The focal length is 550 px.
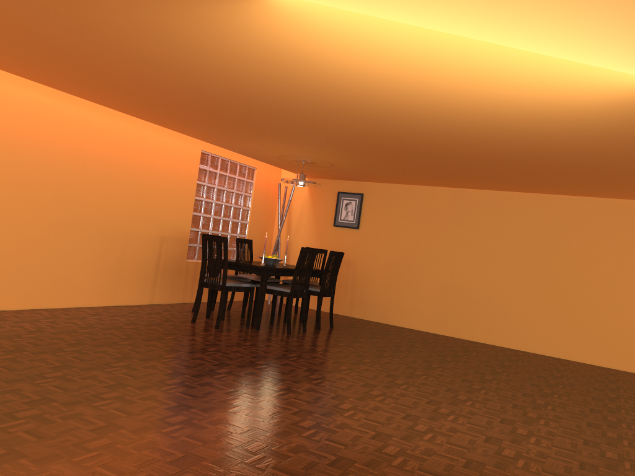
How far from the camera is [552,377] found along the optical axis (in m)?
4.62

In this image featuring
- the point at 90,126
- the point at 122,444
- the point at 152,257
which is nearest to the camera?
the point at 122,444

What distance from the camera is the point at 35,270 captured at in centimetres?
452

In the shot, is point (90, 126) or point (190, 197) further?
point (190, 197)

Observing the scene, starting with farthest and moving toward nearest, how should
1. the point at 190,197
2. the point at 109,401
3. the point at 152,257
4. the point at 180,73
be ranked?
the point at 190,197 > the point at 152,257 > the point at 180,73 > the point at 109,401

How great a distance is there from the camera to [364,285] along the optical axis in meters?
6.86

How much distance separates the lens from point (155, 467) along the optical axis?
1895 millimetres

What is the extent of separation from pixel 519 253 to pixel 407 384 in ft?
9.85

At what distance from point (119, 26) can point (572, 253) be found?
16.3ft

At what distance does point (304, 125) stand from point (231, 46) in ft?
5.10

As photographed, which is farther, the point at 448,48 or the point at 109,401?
the point at 109,401

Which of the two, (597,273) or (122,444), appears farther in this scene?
(597,273)

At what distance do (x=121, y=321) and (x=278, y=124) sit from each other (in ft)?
6.74

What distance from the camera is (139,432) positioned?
2182 millimetres

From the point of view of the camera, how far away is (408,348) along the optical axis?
5122 mm

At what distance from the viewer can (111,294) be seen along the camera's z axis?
5224 millimetres

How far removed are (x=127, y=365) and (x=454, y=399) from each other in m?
1.98

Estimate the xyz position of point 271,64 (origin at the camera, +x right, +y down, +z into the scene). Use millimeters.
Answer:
(-235, -884, 2793)

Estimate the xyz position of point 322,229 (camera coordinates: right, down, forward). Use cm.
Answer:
(7, -12, 721)

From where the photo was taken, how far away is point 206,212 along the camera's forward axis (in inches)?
249

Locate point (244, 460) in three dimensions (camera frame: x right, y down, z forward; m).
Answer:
(-0.27, 0.83, 2.05)

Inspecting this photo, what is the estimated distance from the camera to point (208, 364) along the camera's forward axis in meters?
3.46

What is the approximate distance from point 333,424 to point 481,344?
3.78m
